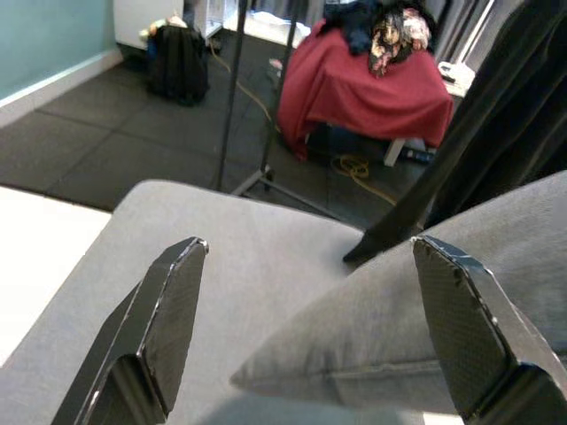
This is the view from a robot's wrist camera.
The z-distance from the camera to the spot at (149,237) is 0.599 m.
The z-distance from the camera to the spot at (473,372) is 0.076 m.
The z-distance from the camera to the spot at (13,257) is 0.892 m.
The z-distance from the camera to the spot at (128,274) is 0.538 m.
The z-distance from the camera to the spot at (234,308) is 0.532 m.
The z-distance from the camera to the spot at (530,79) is 0.500 m.
